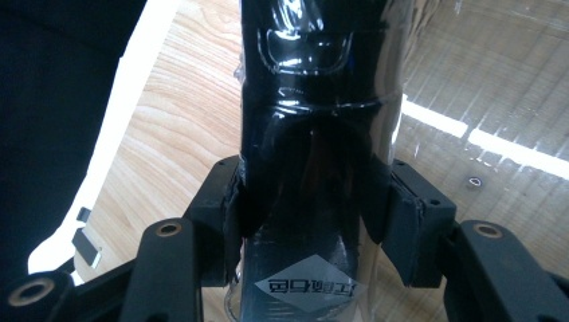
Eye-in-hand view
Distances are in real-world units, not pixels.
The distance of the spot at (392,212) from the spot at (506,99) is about 0.147 metres.
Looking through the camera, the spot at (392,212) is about 0.081 metres away.
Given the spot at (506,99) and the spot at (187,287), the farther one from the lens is the spot at (506,99).
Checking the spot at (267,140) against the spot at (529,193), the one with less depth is the spot at (267,140).
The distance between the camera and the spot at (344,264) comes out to 0.078 metres.
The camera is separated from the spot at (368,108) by 0.066 metres.
